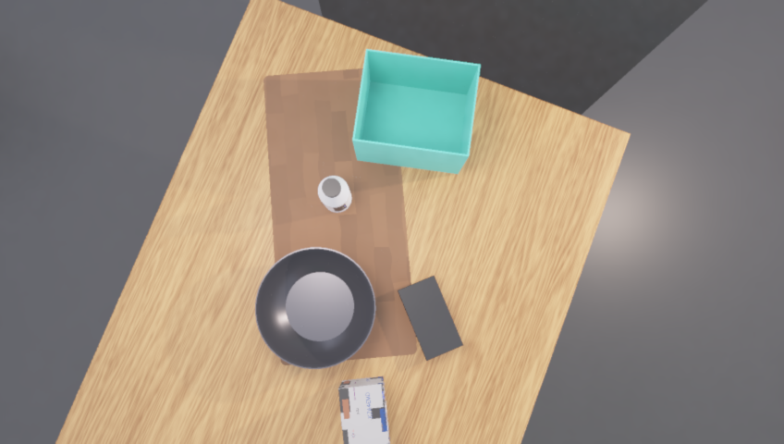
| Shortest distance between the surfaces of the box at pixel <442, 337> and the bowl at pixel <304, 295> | 4.6 cm |
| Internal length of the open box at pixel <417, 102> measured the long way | 17.6 cm |
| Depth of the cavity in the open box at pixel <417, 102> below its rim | 14.1 cm |
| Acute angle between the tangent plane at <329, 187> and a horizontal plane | 0 degrees |
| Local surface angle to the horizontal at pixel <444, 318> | 0 degrees |
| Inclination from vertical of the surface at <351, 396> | 90 degrees |
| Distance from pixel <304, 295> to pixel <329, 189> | 21.0 cm |
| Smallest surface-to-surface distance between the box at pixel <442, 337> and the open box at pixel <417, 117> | 18.4 cm |
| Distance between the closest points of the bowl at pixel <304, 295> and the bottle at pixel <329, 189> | 6.8 cm |
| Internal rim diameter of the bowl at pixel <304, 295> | 19.2 cm |
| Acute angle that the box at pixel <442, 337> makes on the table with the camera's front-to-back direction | 26 degrees |
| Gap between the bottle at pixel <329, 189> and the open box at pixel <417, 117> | 5.2 cm |
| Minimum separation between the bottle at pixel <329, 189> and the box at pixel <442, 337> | 16.8 cm |
